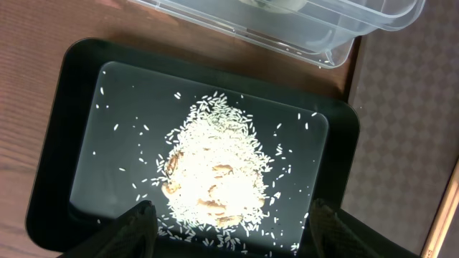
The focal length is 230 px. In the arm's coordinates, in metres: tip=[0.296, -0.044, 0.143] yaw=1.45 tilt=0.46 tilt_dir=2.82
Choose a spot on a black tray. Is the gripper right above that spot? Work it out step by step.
Black tray: at (64, 143)
Spot straight below the gripper: (216, 161)
Error right in the image ≈ -0.140 m
Error up in the image ≈ 0.019 m
Image right, in the arm's axes = (cos(yaw), sin(yaw)) = (cos(1.45), sin(1.45)) = (0.121, 0.993)
Image up, in the arm's axes = (-sin(yaw), cos(yaw)) = (-0.993, 0.121)
Move = error right × image right + error up × image up = -0.140 × (0.121, 0.993) + 0.019 × (-0.993, 0.121) = (-0.036, -0.137) m
New position = tip + move = (0.296, -0.044) + (-0.036, -0.137) = (0.260, -0.181) m
Distance to move = √((-0.036)² + (-0.137)²) = 0.142 m
Lined up (within 0.02 m)? 0.142 ≥ 0.02, so no
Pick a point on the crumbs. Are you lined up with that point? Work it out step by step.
Crumbs: at (214, 172)
Spot straight below the gripper: (216, 161)
Error right in the image ≈ -0.001 m
Error up in the image ≈ -0.011 m
Image right, in the arm's axes = (cos(yaw), sin(yaw)) = (cos(1.45), sin(1.45)) = (0.121, 0.993)
Image up, in the arm's axes = (-sin(yaw), cos(yaw)) = (-0.993, 0.121)
Move = error right × image right + error up × image up = -0.001 × (0.121, 0.993) + (-0.011) × (-0.993, 0.121) = (0.011, -0.002) m
New position = tip + move = (0.296, -0.044) + (0.011, -0.002) = (0.307, -0.046) m
Distance to move = √(0.011² + (-0.002)²) = 0.011 m
Lined up (within 0.02 m)? 0.011 < 0.02, so yes
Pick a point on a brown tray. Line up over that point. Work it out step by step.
Brown tray: at (401, 143)
Spot straight below the gripper: (216, 161)
Error right in the image ≈ 0.209 m
Error up in the image ≈ 0.019 m
Image right, in the arm's axes = (cos(yaw), sin(yaw)) = (cos(1.45), sin(1.45)) = (0.121, 0.993)
Image up, in the arm's axes = (-sin(yaw), cos(yaw)) = (-0.993, 0.121)
Move = error right × image right + error up × image up = 0.209 × (0.121, 0.993) + 0.019 × (-0.993, 0.121) = (0.006, 0.210) m
New position = tip + move = (0.296, -0.044) + (0.006, 0.210) = (0.302, 0.166) m
Distance to move = √(0.006² + 0.210²) = 0.210 m
Already lined up (within 0.02 m)? 0.210 ≥ 0.02, so no
